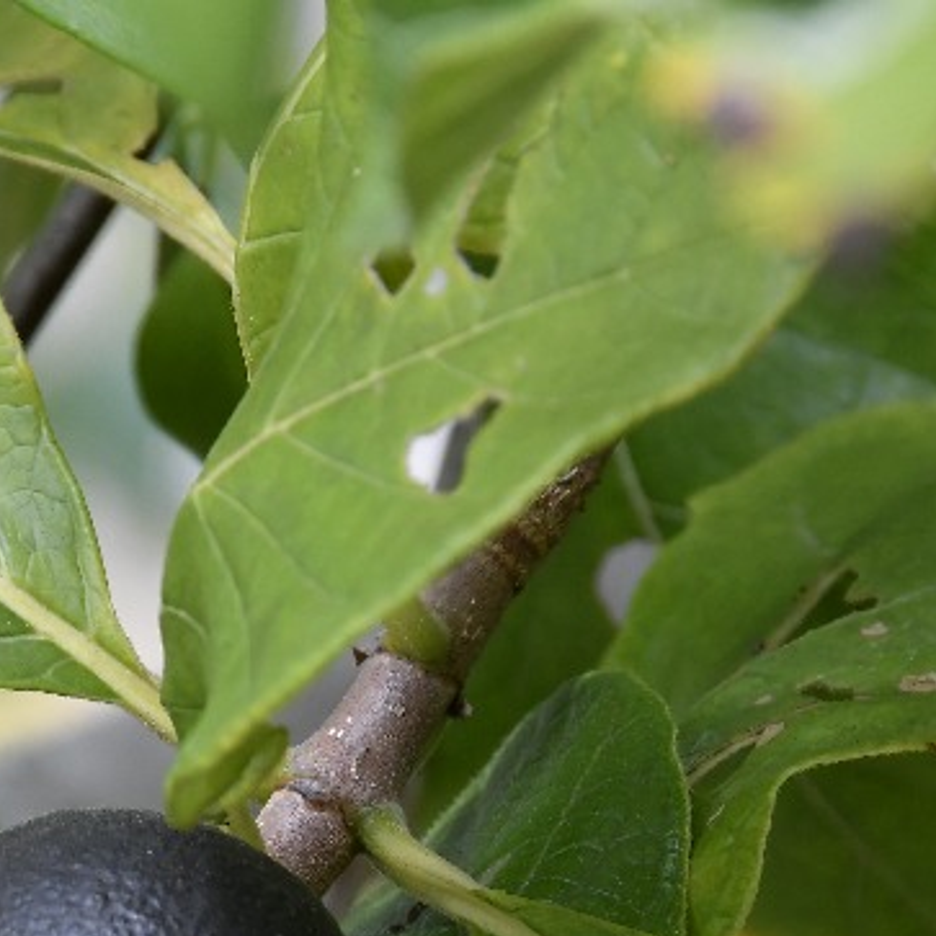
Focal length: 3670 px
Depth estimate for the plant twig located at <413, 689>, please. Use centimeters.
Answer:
47.2cm, roughly.
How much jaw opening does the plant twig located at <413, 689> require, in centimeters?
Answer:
About 1.2cm.
